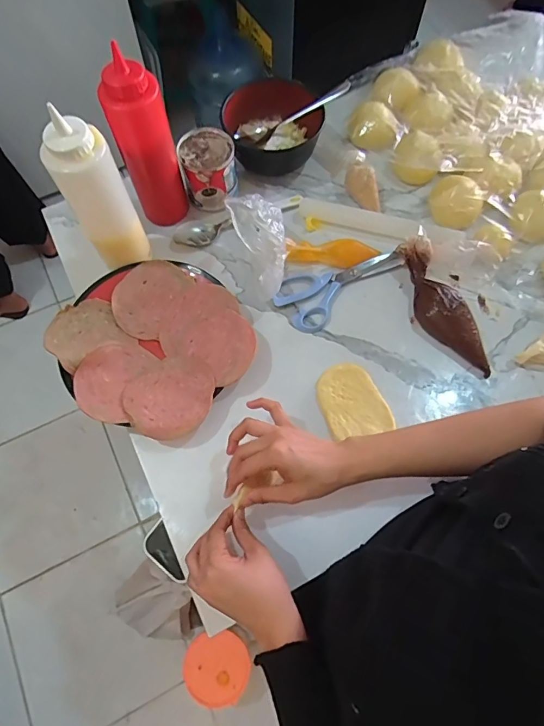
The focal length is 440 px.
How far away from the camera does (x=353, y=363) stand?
0.547 meters

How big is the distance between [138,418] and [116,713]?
1.068m

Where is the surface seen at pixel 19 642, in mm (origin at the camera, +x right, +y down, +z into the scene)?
(-670, 742, 1165)

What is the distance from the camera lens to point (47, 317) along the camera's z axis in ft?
4.978

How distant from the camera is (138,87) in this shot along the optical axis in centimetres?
45.3

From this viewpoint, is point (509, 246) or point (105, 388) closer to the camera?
point (105, 388)

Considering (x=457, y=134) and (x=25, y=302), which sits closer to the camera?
(x=457, y=134)

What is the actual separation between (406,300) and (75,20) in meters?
1.334

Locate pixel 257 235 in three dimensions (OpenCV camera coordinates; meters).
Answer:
(-0.017, -0.148, 0.508)

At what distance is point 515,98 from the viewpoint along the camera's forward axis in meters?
0.639

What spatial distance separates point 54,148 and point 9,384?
1.161 metres

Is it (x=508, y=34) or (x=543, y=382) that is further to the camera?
(x=508, y=34)

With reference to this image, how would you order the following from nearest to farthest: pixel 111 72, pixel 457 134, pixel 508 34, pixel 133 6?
1. pixel 111 72
2. pixel 457 134
3. pixel 508 34
4. pixel 133 6

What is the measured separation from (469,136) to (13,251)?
1.479m

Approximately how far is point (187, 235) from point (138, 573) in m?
0.954

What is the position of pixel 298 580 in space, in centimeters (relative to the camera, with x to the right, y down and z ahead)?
(2.7, 22.5, 45.5)

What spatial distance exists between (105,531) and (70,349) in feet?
3.087

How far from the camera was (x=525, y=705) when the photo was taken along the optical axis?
0.152m

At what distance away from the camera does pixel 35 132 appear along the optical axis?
143.3 cm

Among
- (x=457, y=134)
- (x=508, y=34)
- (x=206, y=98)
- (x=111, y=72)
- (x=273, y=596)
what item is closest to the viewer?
(x=273, y=596)

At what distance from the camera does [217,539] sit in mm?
406

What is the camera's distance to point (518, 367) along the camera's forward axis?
21.01 inches

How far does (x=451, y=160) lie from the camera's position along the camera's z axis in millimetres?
578
